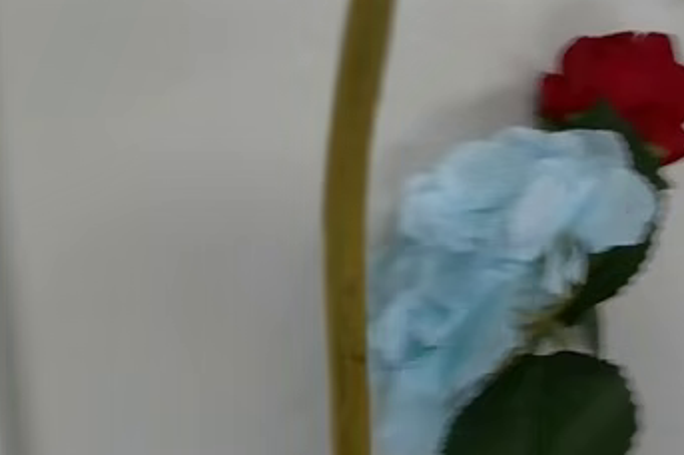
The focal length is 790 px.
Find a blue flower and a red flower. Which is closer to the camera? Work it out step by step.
Blue flower: at (463, 258), depth ≈ 35.3 cm
Red flower: at (647, 84), depth ≈ 39.8 cm
Comparison: 35.3 < 39.8
Closer: blue flower
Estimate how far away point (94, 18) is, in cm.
35.6
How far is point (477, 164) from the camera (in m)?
0.374
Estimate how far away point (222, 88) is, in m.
0.375
